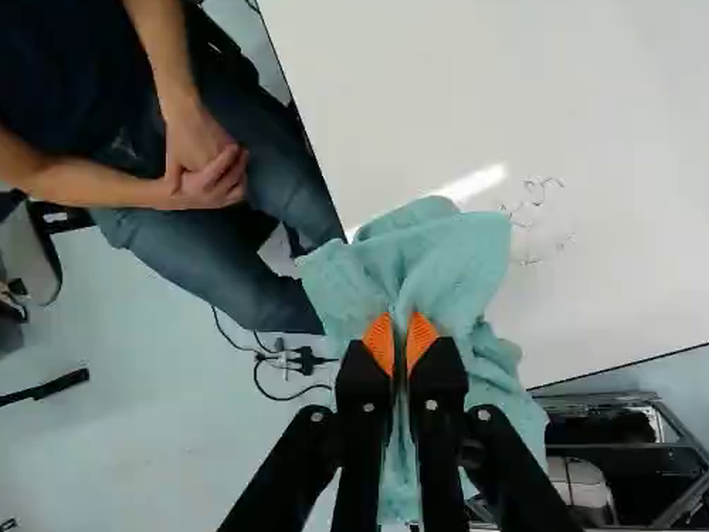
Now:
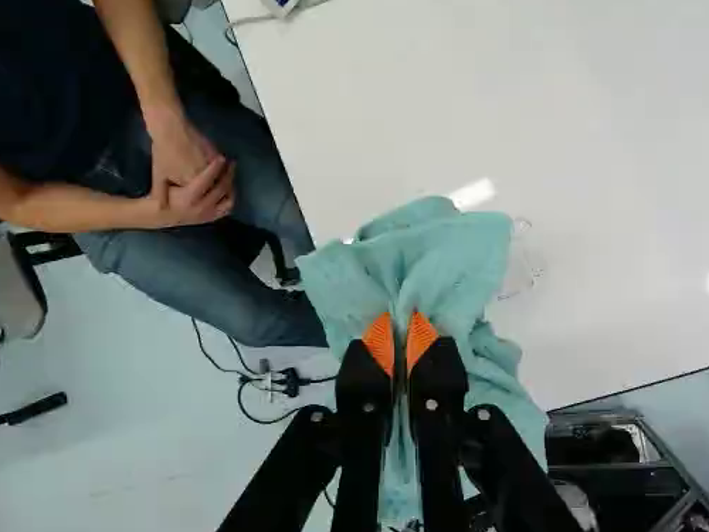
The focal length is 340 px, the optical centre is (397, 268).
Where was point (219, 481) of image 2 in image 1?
[236, 455]
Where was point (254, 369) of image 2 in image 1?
[270, 348]
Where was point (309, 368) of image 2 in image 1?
[324, 347]
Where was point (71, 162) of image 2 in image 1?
[89, 136]
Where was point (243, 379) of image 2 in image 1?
[258, 357]
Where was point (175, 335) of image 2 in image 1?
[189, 313]
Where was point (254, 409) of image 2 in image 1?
[270, 386]
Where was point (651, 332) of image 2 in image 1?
[689, 301]
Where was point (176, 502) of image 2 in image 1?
[196, 475]
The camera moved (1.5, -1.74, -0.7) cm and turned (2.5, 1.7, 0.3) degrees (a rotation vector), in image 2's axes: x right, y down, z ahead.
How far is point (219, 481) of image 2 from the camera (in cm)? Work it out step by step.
Match in image 1: (236, 455)
Lens distortion: small
Without the rotation = (236, 455) rotated by (-2.5, -1.7, -0.3) degrees = (220, 479)
Disparity in y = 479 - 481 = -2 px, too small to triangulate
Depth ≈ 144.4 cm
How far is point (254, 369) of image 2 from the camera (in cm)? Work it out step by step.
Match in image 1: (270, 348)
Lens distortion: small
Without the rotation = (270, 348) rotated by (-2.5, -1.7, -0.3) degrees = (257, 366)
Disparity in x = 257 - 254 = 3 px, too small to triangulate
Depth ≈ 137.0 cm
